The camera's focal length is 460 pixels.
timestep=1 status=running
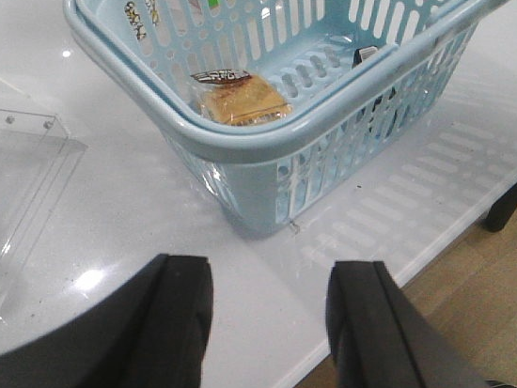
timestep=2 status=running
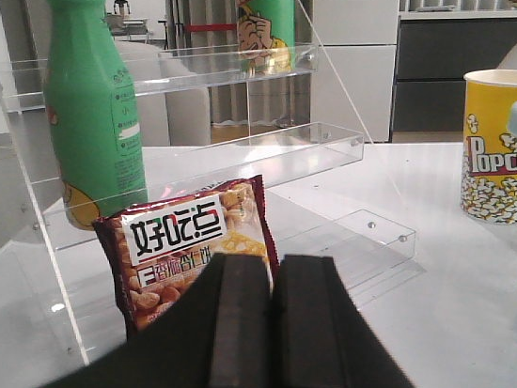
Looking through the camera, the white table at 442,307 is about forty-three centimetres away.
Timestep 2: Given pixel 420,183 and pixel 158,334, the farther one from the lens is pixel 420,183.
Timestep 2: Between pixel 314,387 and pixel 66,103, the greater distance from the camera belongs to pixel 66,103.
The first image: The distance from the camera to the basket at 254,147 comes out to twenty-five centimetres.
